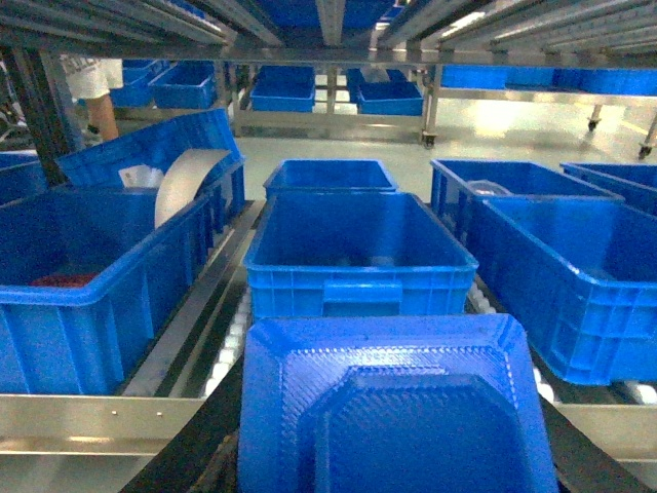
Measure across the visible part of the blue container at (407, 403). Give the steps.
Physical size ≈ 4.5 cm
Edges: (242, 403), (538, 403)
Size in pixels = 538 − 242 = 296 px
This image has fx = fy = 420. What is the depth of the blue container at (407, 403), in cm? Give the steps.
Distance = focal length × physical size ÷ size in pixels = 420 × 4.5 ÷ 296 = 6.4 cm
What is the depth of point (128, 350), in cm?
57.9
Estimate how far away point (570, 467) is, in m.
0.062
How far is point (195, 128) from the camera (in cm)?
98.9
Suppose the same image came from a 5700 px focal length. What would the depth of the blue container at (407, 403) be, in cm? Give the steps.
Distance = focal length × physical size ÷ size in pixels = 5700 × 4.5 ÷ 296 = 86.7 cm
